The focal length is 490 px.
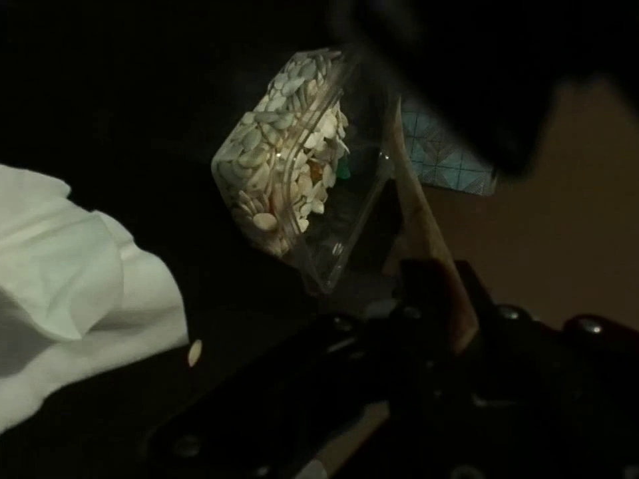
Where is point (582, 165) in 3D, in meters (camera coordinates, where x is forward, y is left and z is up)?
(0.663, -0.365, 0.103)

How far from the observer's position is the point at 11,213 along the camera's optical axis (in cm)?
19.7

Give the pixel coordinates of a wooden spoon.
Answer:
(424, 219)

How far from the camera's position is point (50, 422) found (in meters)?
0.253

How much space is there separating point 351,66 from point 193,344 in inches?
9.40

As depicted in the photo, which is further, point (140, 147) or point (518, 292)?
point (518, 292)

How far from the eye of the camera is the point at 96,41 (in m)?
0.232

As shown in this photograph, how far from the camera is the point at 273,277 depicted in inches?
16.61

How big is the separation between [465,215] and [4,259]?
60.2 centimetres

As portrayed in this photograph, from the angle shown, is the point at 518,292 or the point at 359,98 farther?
the point at 518,292

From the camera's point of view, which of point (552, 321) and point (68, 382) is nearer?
point (68, 382)

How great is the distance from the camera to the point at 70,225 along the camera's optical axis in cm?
20.6

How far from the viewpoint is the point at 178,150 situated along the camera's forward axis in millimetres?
291

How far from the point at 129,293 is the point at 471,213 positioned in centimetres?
56.0

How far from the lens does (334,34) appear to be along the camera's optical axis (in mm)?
429

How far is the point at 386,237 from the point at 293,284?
24.9cm

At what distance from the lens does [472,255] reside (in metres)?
0.664

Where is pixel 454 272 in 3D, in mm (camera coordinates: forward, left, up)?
(153, -43, -10)
